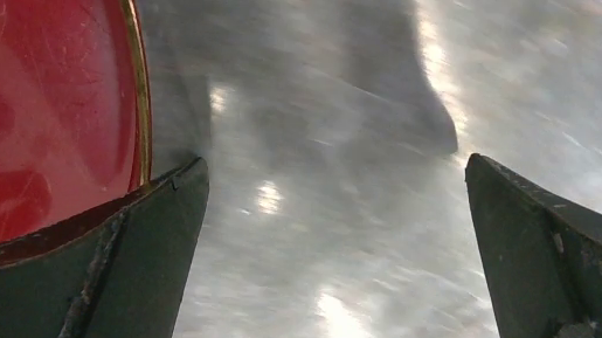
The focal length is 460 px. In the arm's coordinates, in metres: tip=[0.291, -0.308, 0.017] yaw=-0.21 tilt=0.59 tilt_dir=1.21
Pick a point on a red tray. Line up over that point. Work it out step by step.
Red tray: pixel (29, 63)
Where the gripper would land: (333, 162)
Offset right in the picture ≈ -0.086 m
Offset up in the picture ≈ 0.039 m
Picture right, in the arm's axes = (cos(yaw), sin(yaw)) = (cos(-0.21), sin(-0.21)) = (0.978, -0.208)
Picture up, in the arm's axes = (-sin(yaw), cos(yaw)) = (0.208, 0.978)
Move = offset right × picture right + offset up × picture up = -0.086 × (0.978, -0.208) + 0.039 × (0.208, 0.978) = (-0.076, 0.056) m
New position = tip + move = (0.291, -0.308) + (-0.076, 0.056) = (0.215, -0.252) m
Distance to move = √((-0.076)² + 0.056²) = 0.094 m
Already lined up (within 0.02 m)? 0.094 ≥ 0.02, so no
